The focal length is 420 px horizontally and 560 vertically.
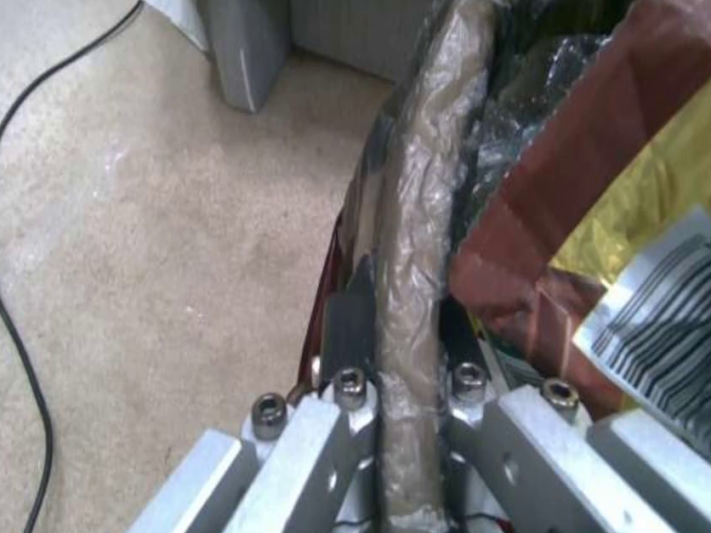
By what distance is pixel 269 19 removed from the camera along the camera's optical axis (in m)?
0.566

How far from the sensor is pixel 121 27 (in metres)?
0.677

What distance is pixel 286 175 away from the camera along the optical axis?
55.2 centimetres

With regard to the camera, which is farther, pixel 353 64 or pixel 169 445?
pixel 353 64

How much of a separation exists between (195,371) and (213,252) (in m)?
0.114

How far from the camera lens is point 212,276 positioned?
1.550 ft

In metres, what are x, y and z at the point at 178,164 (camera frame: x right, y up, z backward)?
(-0.236, 0.101, -0.545)

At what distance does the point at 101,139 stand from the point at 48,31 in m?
0.244

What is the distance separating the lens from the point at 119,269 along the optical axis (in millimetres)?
469

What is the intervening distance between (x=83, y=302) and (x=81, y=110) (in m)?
0.258

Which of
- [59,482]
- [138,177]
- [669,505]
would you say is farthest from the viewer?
[138,177]

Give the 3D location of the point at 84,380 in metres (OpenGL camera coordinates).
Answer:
(-0.272, -0.086, -0.409)

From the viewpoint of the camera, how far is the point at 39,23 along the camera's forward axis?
0.673 metres

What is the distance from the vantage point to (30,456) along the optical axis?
37.6cm

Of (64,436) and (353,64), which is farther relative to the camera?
(353,64)

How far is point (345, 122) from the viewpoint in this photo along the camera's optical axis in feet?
1.980

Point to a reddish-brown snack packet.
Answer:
[606,128]

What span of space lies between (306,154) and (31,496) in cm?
40.7
